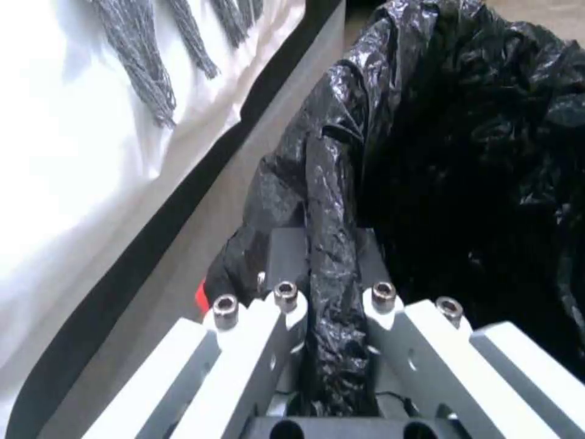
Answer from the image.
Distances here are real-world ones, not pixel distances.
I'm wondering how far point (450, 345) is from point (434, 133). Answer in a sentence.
My estimate is 0.12 m.

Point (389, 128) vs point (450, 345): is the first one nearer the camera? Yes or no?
no

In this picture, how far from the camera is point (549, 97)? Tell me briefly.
0.16 m.

